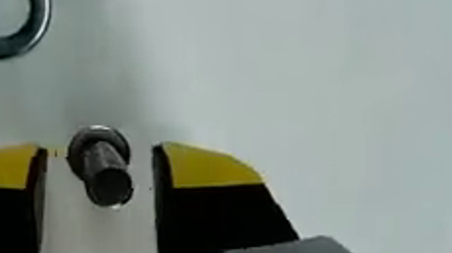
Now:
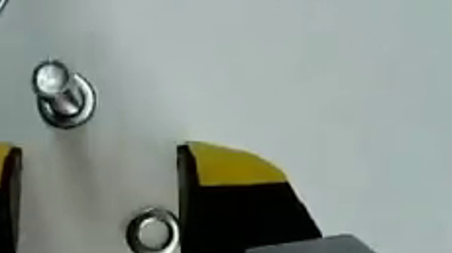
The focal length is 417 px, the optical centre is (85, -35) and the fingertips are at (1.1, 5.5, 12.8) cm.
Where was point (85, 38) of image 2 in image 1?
[128, 84]
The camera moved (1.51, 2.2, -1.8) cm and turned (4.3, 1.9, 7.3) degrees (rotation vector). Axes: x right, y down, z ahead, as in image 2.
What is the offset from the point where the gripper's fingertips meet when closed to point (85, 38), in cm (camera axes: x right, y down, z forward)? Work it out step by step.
In image 1: (128, 84)
Lens distortion: small
Without the rotation = (128, 84) rotated by (-4.3, -1.9, -7.3) degrees = (132, 112)
Disparity in y = 112 - 38 = 74 px
Pixels from centre = 112 - (-35) = 147 px
Depth = (focal length * move down - pixels from centre * move ahead) / disparity = (417 * 2.2 - 147 * (-1.8)) / 74 = (917.4 - (-264.6)) / 74 = 1182 / 74 = 16.0 cm
Right of the camera = (x - centre x) * depth / focal length = (85 - 85) * 16.0 / 417 = 0.0 cm
Down from the camera = (y - centre y) * depth / focal length = (38 - (-35)) * 16.0 / 417 = 2.8 cm
From the fingertips = (right, down, depth) - fingertips = (0.0, 2.8, 16.0) - (1.1, 5.5, 12.8) = (-1.1, -2.7, 3.2) cm
Would the fingertips close on that exact spot? no
